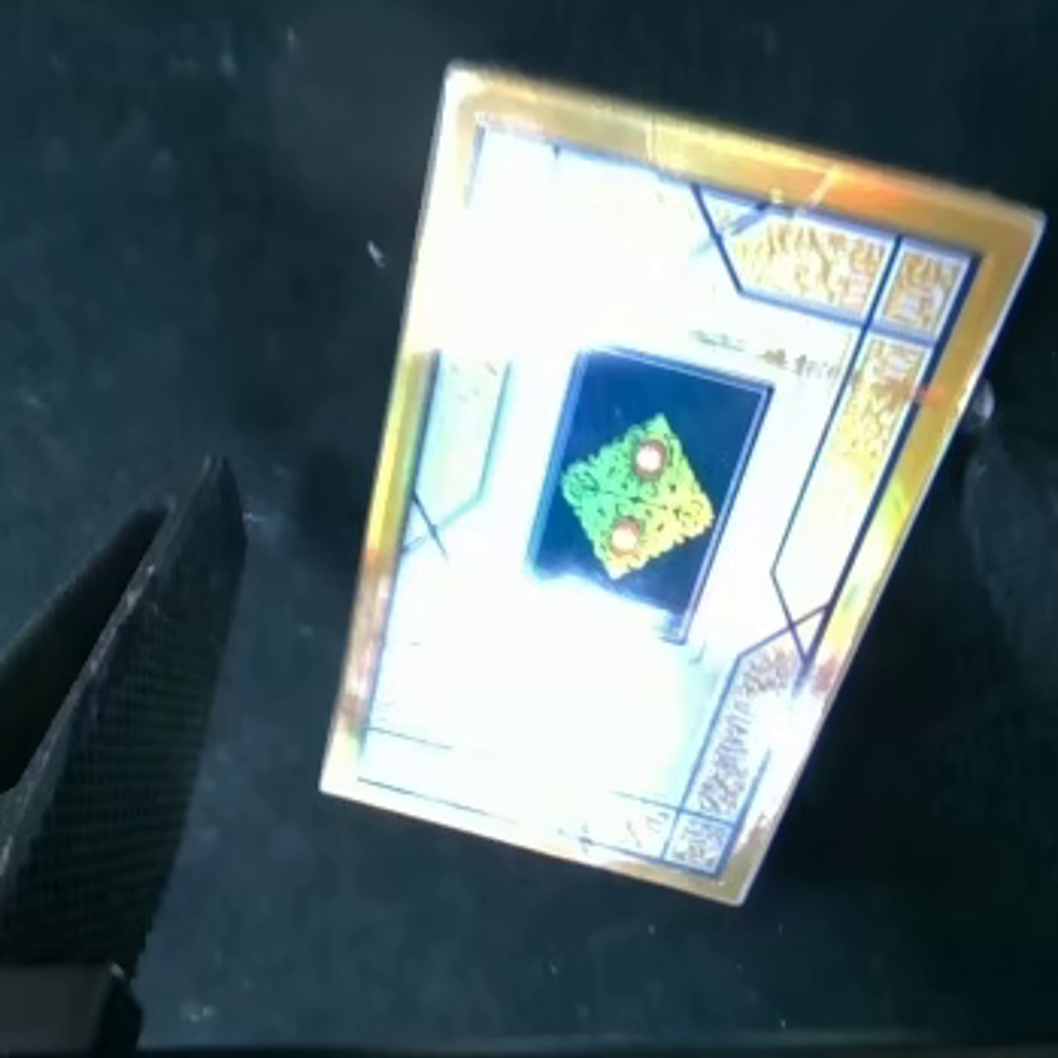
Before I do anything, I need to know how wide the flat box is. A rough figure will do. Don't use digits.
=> fifty-nine millimetres
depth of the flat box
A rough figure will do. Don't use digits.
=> one hundred ten millimetres
